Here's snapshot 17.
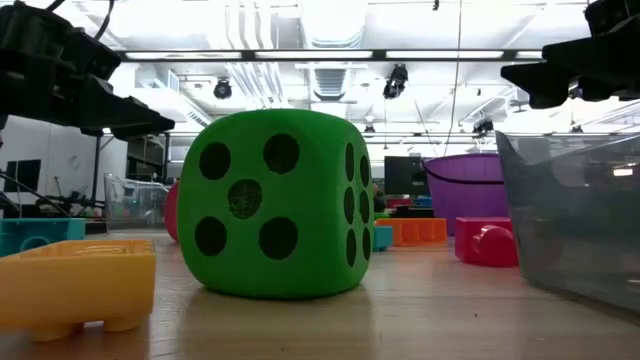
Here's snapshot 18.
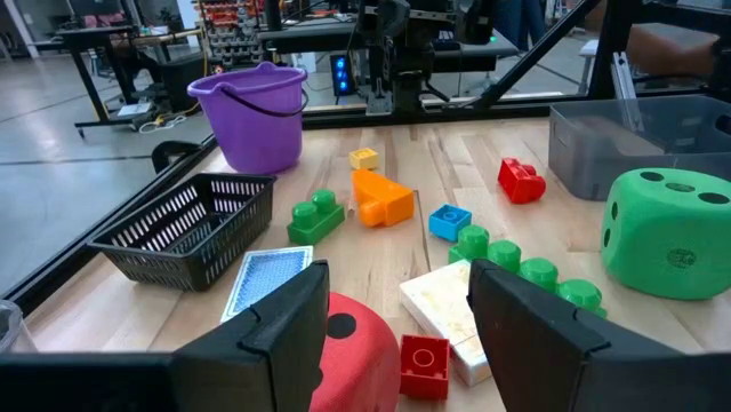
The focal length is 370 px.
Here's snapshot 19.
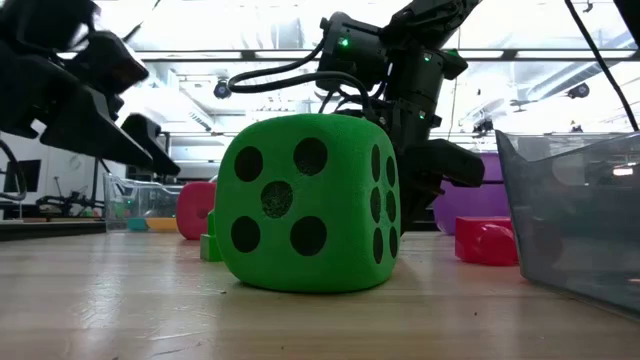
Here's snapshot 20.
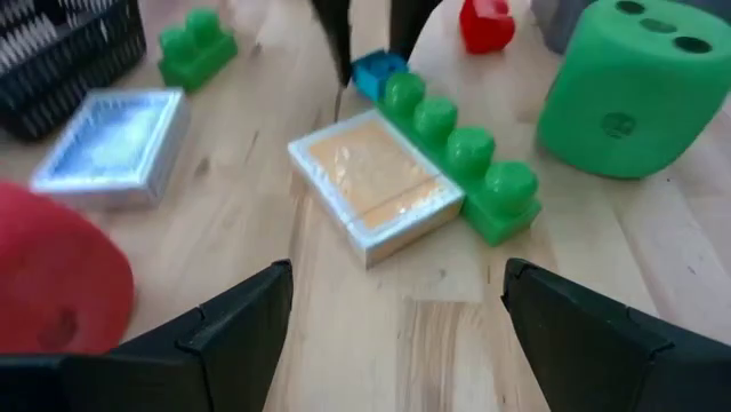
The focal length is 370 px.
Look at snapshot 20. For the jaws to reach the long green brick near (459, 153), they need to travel 39 mm right, 15 mm up and 105 mm forward.
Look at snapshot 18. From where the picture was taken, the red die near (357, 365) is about 167 mm away.
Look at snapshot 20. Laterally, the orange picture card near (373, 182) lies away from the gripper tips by 8 mm left.
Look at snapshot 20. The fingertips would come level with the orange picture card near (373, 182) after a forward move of 104 mm.
